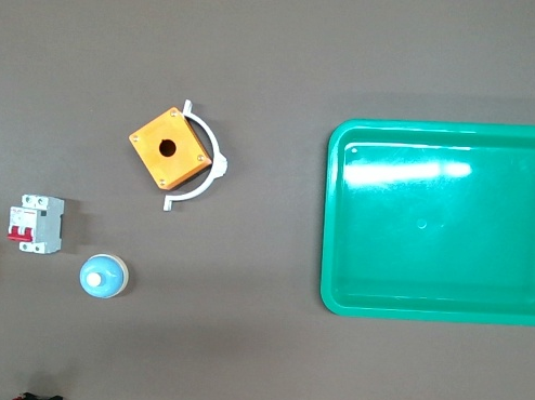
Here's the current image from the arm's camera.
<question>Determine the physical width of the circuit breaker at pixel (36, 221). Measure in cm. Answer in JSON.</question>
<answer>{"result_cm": 6.6}</answer>
